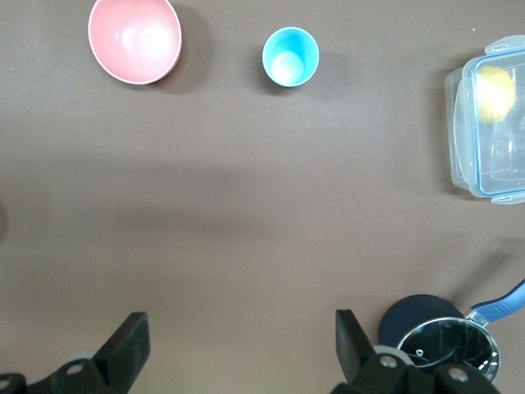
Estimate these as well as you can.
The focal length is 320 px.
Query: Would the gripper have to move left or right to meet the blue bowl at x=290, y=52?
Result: right
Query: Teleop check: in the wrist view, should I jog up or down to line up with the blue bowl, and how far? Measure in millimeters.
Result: up 246 mm
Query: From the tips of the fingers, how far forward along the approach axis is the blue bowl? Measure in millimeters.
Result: 358 mm
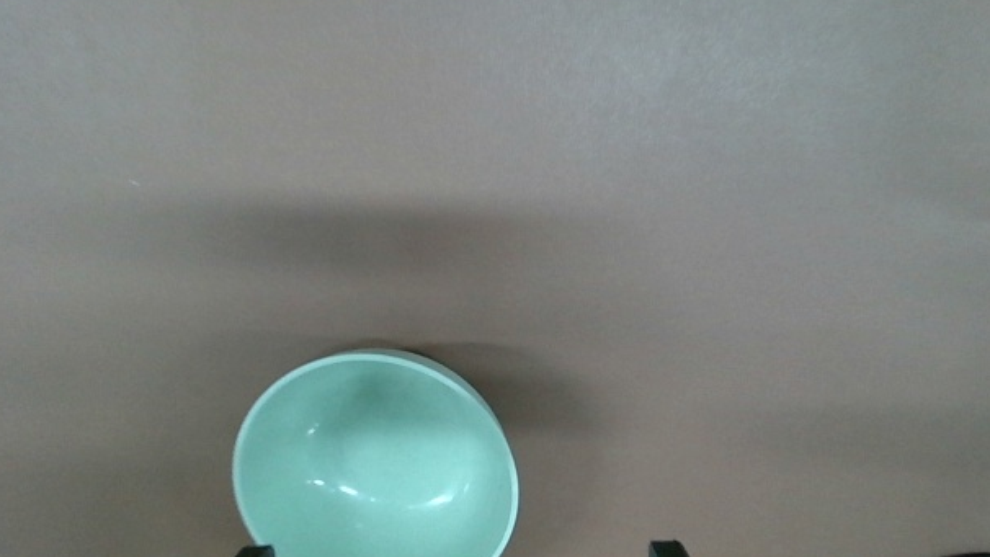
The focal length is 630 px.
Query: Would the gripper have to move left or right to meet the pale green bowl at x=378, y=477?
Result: left
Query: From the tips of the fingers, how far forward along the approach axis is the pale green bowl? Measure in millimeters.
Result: 175 mm
